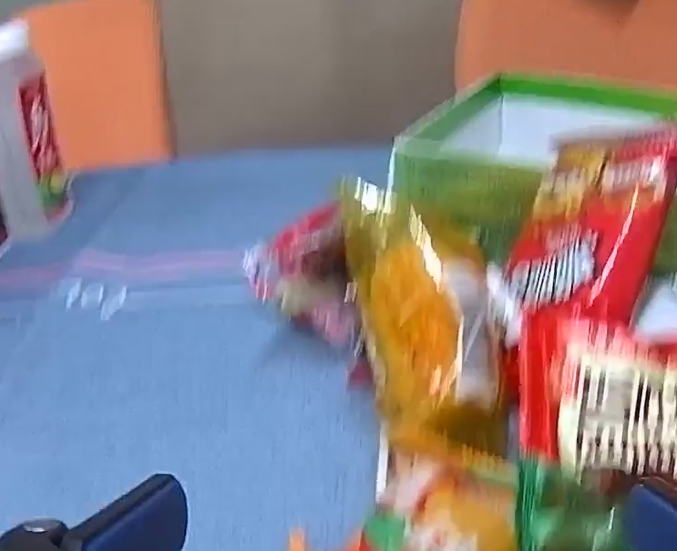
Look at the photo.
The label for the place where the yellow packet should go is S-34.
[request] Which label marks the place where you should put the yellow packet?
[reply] The yellow packet should go to the place labelled S-34.
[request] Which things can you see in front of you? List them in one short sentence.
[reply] I can see several colourful snack packets, an open green box, a whitish bottle with a red label, a blue table surface and orange chairs.
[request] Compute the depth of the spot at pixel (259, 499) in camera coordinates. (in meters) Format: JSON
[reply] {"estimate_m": 0.244}
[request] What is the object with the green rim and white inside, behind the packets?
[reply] It is an open box.
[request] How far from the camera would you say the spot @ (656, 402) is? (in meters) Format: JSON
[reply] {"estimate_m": 0.202}
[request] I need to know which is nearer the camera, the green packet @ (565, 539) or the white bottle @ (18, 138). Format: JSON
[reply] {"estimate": "green packet"}
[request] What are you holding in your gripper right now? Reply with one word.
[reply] Nothing
